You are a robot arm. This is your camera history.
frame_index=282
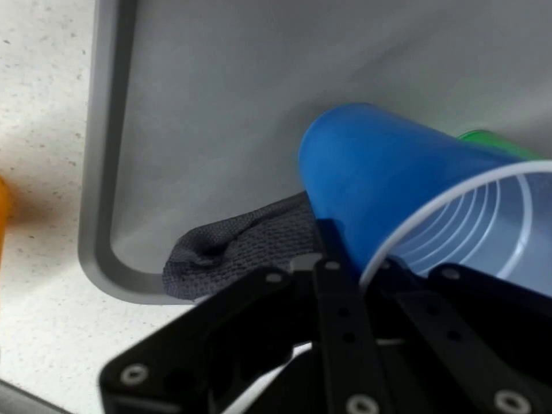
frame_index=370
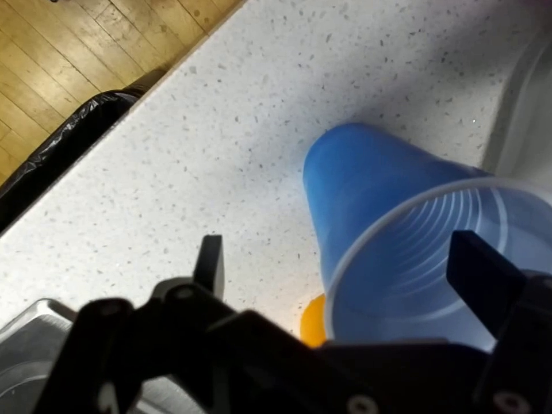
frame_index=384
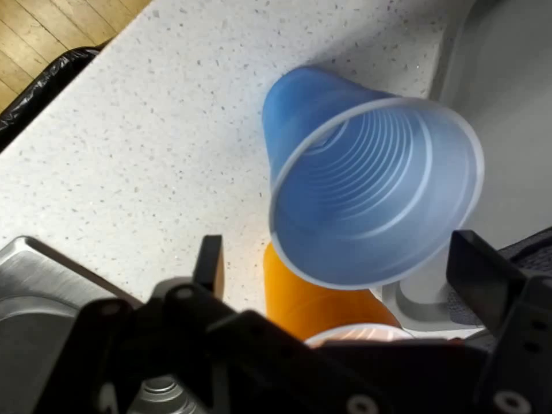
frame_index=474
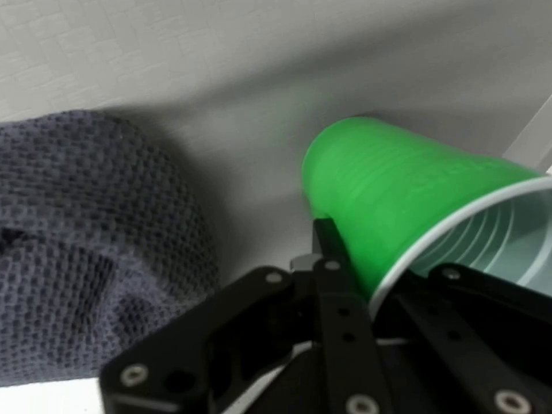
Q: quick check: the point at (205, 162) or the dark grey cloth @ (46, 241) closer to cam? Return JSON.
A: {"answer": "dark grey cloth @ (46, 241)"}
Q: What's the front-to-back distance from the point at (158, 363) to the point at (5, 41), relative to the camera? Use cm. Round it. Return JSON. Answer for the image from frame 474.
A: {"answer_cm": 9}
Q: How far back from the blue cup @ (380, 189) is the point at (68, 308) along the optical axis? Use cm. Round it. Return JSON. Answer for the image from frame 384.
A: {"answer_cm": 9}
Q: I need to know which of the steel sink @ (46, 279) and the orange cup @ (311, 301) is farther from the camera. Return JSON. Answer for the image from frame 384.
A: {"answer": "steel sink"}
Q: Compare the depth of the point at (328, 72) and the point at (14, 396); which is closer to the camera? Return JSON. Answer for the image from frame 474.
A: {"answer": "point at (328, 72)"}
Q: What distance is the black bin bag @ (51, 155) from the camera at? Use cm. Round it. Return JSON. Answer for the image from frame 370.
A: {"answer_cm": 58}
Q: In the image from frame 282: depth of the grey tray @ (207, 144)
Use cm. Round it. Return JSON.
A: {"answer_cm": 28}
